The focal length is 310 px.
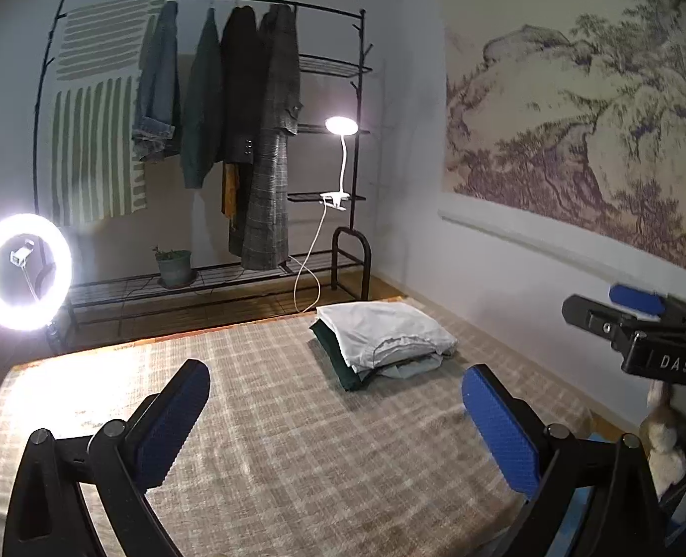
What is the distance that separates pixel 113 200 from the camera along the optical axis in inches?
34.61

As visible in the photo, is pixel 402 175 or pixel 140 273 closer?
pixel 140 273

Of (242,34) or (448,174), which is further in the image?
(448,174)

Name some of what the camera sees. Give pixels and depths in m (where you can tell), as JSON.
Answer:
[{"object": "plant pot", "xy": [175, 267], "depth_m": 1.081}, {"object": "plaid-covered table", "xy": [282, 461], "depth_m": 0.370}, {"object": "bright ring light", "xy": [24, 272]}, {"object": "black clothes rack", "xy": [357, 100], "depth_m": 1.254}, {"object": "mural", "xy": [581, 113]}, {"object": "lit clip lamp", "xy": [341, 125], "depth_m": 0.991}]

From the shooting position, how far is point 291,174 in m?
1.598

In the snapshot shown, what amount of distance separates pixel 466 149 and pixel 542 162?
0.383 metres

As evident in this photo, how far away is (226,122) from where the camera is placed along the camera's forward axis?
858 millimetres

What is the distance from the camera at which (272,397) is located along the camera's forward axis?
0.491m

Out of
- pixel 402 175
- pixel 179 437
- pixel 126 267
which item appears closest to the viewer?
pixel 179 437

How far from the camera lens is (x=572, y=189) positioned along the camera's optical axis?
806 mm

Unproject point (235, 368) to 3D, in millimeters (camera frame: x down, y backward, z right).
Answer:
(176, -554, -209)

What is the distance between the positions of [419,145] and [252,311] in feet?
3.904

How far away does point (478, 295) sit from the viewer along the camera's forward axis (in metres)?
1.291

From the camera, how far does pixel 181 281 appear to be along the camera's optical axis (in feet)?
3.638

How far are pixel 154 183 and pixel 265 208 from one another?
765mm

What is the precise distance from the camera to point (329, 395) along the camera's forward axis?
510mm

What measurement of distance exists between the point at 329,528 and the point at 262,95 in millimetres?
1131

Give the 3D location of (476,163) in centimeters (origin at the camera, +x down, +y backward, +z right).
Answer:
(-48.9, -115.7, 57.1)
